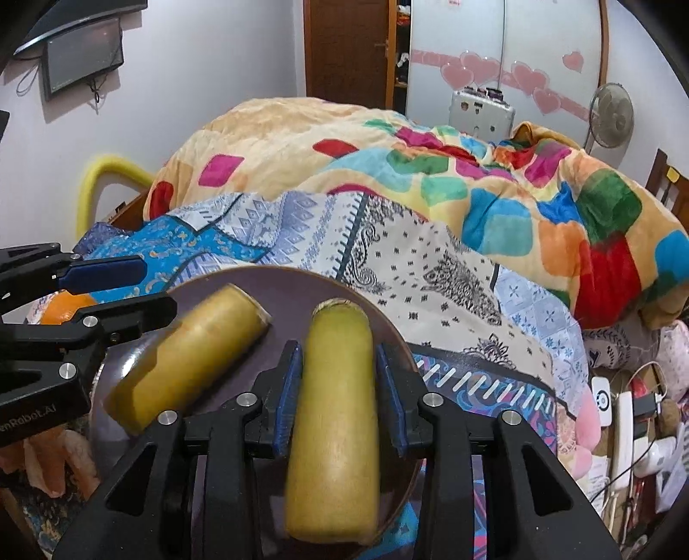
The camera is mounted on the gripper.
How far is the spot at pixel 299,83 beyond the spot at pixel 231,282 as seen from the camera?
A) 289 cm
B) 687 cm
C) 445 cm
D) 187 cm
Answer: D
I want to know how far the spot at pixel 299,146 is from the camera.
A) 98 cm
B) 45 cm
C) 9 cm
D) 20 cm
Answer: B
What's the z-distance of the spot at pixel 432,347 from the camera?
A) 29 cm
B) 15 cm
C) 8 cm
Answer: B
closest to cam between the spot at pixel 525,308 and the spot at pixel 445,71?
A) the spot at pixel 445,71
B) the spot at pixel 525,308
Answer: B
How far does the camera sit from the spot at pixel 224,110?
A) 139 cm
B) 90 cm
Answer: A
I'm wondering how far the spot at pixel 231,282 is from the spot at pixel 445,71.
A) 190 cm
B) 635 cm
C) 1162 cm
D) 347 cm
Answer: A
